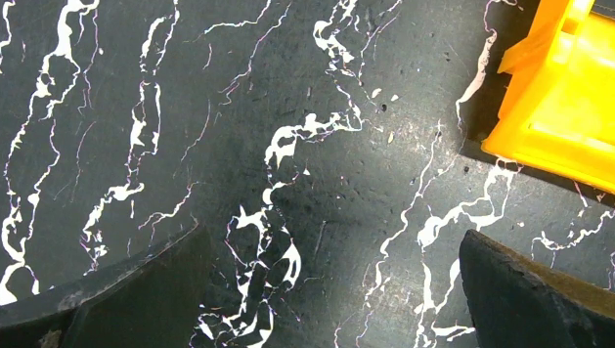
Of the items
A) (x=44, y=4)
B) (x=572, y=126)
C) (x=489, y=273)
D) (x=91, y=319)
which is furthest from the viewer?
(x=44, y=4)

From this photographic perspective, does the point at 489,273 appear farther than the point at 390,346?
No

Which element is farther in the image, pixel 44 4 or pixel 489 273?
pixel 44 4

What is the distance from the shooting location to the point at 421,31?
0.844ft

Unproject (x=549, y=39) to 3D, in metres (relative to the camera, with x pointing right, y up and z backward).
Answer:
(0.108, 0.060, -0.182)

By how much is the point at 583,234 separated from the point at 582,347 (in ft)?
0.718

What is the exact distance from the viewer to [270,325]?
268 mm

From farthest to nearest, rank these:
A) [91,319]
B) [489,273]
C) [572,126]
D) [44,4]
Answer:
[44,4]
[572,126]
[489,273]
[91,319]

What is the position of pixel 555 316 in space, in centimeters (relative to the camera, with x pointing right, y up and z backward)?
(4.9, -2.8, -7.9)

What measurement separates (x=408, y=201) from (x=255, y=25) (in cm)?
14.4

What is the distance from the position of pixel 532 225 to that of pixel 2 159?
1.109 feet

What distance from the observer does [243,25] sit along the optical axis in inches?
10.49

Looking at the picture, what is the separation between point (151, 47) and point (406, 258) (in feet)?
0.677

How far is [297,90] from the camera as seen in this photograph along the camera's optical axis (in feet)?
0.867

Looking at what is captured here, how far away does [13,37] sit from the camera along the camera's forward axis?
0.917 feet

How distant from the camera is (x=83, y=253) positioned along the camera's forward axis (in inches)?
10.95

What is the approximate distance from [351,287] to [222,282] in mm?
82

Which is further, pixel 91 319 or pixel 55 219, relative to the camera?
pixel 55 219

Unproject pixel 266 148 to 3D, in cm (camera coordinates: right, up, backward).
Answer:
(-2.5, 1.6, -26.7)

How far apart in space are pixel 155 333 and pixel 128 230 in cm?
18.3

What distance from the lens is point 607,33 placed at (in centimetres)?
24.4

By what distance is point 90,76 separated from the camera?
0.904 ft

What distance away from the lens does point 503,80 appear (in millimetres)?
253
